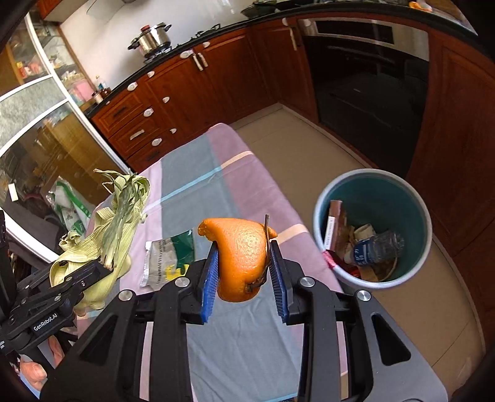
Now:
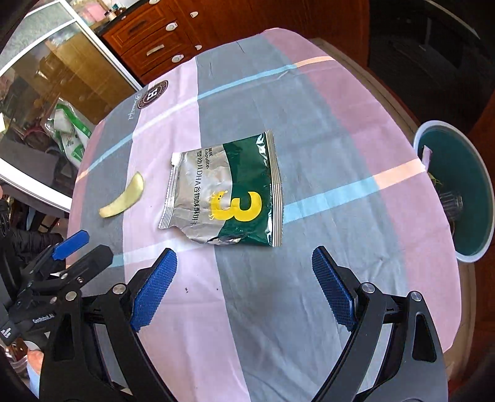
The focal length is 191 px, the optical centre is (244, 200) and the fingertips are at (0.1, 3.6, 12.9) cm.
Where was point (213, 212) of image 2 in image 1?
[167, 277]
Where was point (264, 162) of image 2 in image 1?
[191, 247]
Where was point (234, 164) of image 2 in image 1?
[177, 249]
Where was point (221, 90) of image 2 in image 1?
[175, 194]
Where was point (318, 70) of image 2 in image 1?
[235, 168]
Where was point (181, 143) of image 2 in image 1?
[151, 235]
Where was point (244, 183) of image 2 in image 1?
[182, 260]
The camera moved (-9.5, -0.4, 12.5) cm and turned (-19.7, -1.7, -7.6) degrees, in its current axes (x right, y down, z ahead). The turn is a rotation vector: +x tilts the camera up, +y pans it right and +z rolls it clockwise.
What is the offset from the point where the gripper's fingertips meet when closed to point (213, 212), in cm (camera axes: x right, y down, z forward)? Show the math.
In image 1: (167, 277)
Lens distortion: too large to triangulate
Estimated depth ≈ 17.1 cm
Right of the camera = (x - centre x) * depth / focal length = (213 - 244) * 17.1 / 191 = -2.8 cm
Down from the camera = (y - centre y) * depth / focal length = (212 - 200) * 17.1 / 191 = 1.1 cm
Offset = (right, down, depth) - fingertips = (-2.8, 1.1, 17.1) - (0.1, 3.6, 12.9) = (-2.9, -2.5, 4.2) cm
If I closed now, would that point be between the fingertips? no
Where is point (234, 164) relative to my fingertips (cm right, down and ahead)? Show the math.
In image 1: (177, 249)
Lens distortion: too large to triangulate
Estimated depth ≈ 17.8 cm
Right of the camera = (x - centre x) * depth / focal length = (234 - 244) * 17.8 / 191 = -0.9 cm
Down from the camera = (y - centre y) * depth / focal length = (164 - 200) * 17.8 / 191 = -3.4 cm
Offset = (right, down, depth) - fingertips = (-0.9, -3.4, 17.8) - (0.1, 3.6, 12.9) = (-1.0, -7.0, 4.9) cm
If I closed now, would that point be between the fingertips? no
